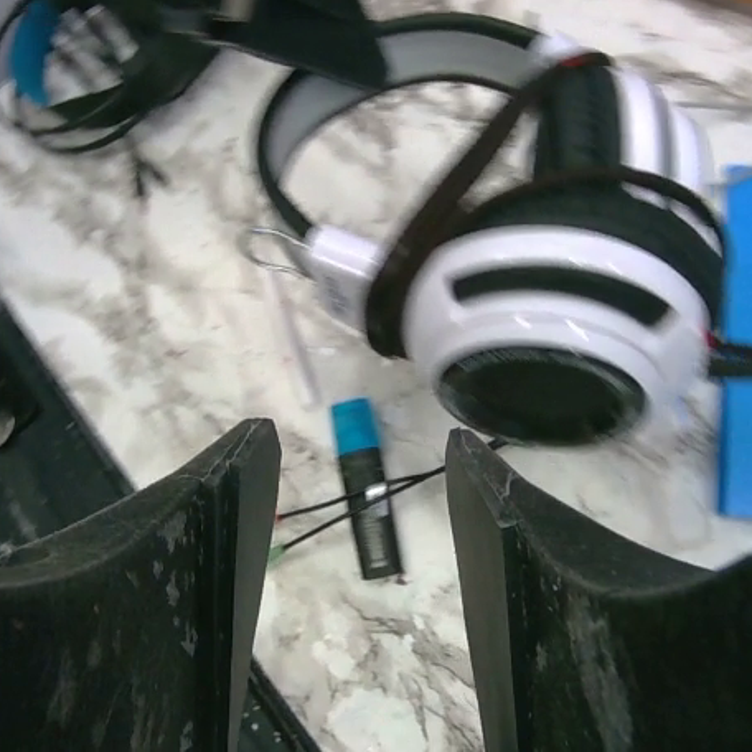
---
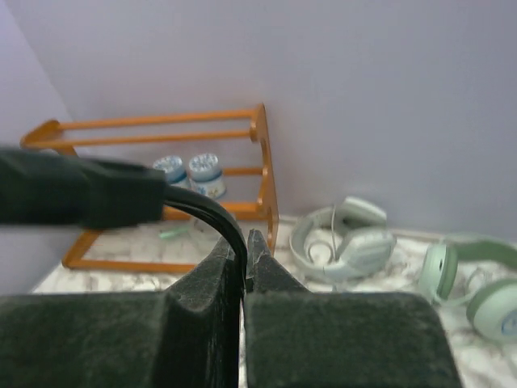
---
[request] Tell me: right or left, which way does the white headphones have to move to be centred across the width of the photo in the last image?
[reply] left
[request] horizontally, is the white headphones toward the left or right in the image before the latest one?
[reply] right
